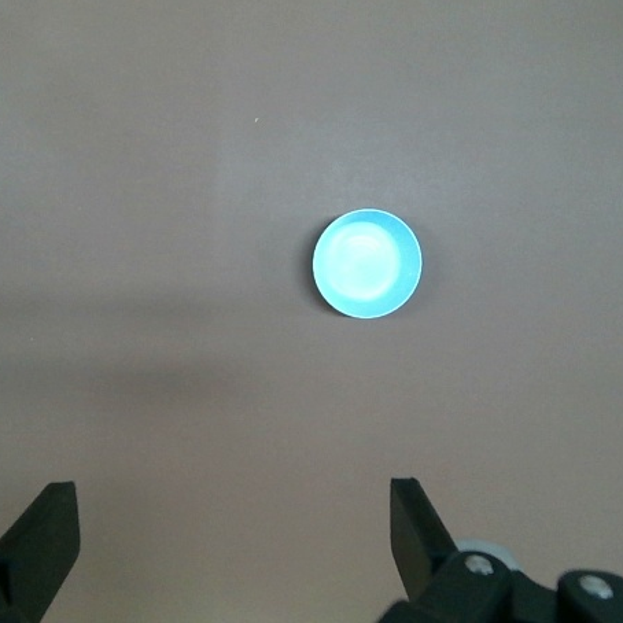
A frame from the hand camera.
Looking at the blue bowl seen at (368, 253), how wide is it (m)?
Approximately 0.122 m.
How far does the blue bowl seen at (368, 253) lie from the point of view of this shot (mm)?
623 mm, roughly.
